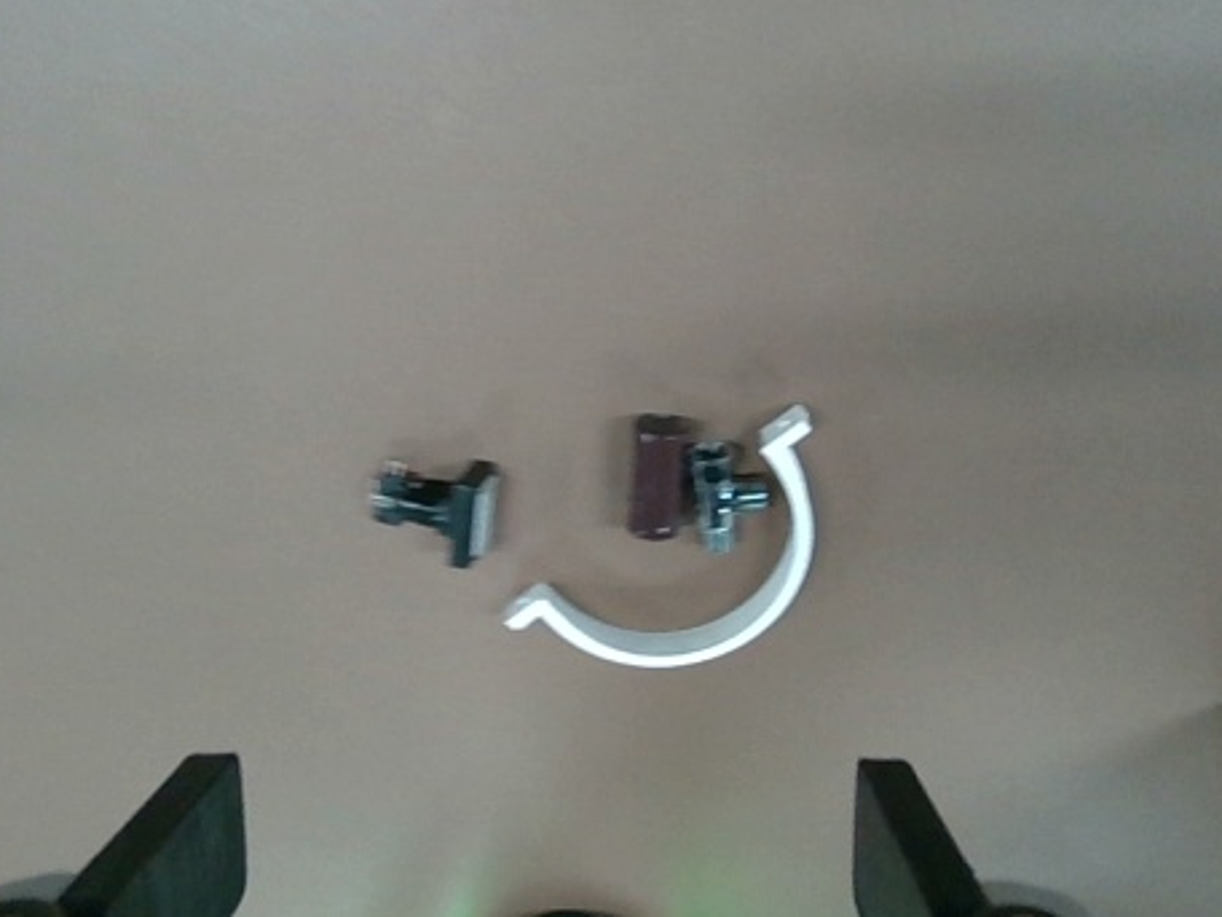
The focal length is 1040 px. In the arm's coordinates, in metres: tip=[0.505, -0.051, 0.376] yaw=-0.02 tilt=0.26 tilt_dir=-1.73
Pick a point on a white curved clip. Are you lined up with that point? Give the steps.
White curved clip: at (751, 618)
Spot straight below the gripper: (619, 289)
Offset right in the image ≈ 0.070 m
Offset up in the image ≈ -0.182 m
Image right, in the arm's axes = (cos(yaw), sin(yaw)) = (cos(-0.02), sin(-0.02)) = (1.000, -0.020)
Image up, in the arm's axes = (-sin(yaw), cos(yaw)) = (0.020, 1.000)
Move = offset right × image right + offset up × image up = 0.070 × (1.000, -0.020) + (-0.182) × (0.020, 1.000) = (0.066, -0.183) m
New position = tip + move = (0.505, -0.051) + (0.066, -0.183) = (0.571, -0.234) m
Distance to move = √(0.066² + (-0.183)²) = 0.195 m
Lined up (within 0.02 m)? 0.195 ≥ 0.02, so no
